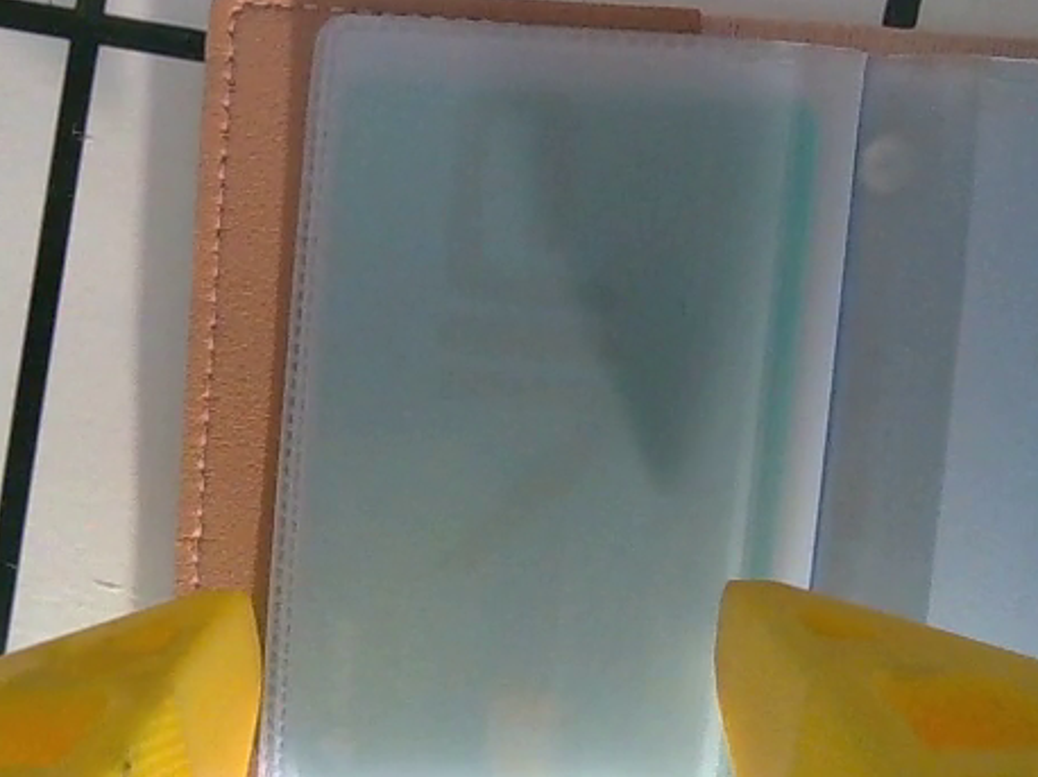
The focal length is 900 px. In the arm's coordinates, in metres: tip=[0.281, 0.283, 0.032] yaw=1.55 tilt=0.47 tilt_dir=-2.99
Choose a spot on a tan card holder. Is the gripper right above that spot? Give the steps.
Tan card holder: pixel (533, 436)
Where the gripper would land: (492, 596)
Gap right in the image ≈ 0.006 m
Gap up in the image ≈ 0.019 m
Image right, in the arm's axes = (cos(yaw), sin(yaw)) = (cos(1.55), sin(1.55)) = (0.021, 1.000)
Image up, in the arm's axes = (-sin(yaw), cos(yaw)) = (-1.000, 0.021)
Move = gap right × image right + gap up × image up = 0.006 × (0.021, 1.000) + 0.019 × (-1.000, 0.021) = (-0.019, 0.006) m
New position = tip + move = (0.281, 0.283) + (-0.019, 0.006) = (0.262, 0.289) m
Length of the move = √((-0.019)² + 0.006²) = 0.01992 m
Lined up (within 0.02 m)? 0.01992 < 0.02, so yes
